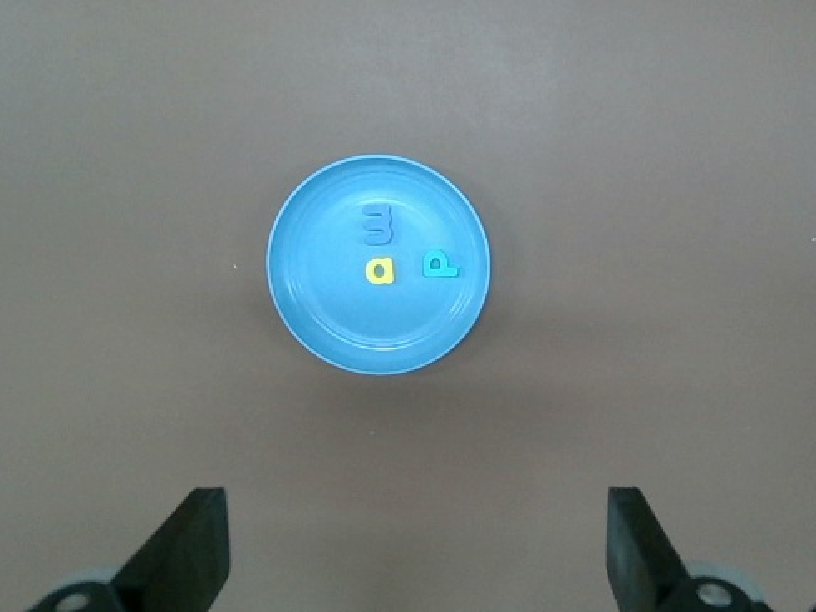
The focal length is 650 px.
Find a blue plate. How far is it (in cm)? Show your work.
Location: (379, 266)
Endpoints: (266, 264), (489, 264)
Apparent size = 489 - 266 = 223 px
Real size ≈ 19.7 cm
Distance from the camera = focal length * real size / apparent size = 650 * 19.7 / 223 = 57.4 cm
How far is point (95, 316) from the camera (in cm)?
59.7
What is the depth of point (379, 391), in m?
0.612
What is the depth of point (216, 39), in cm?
56.4
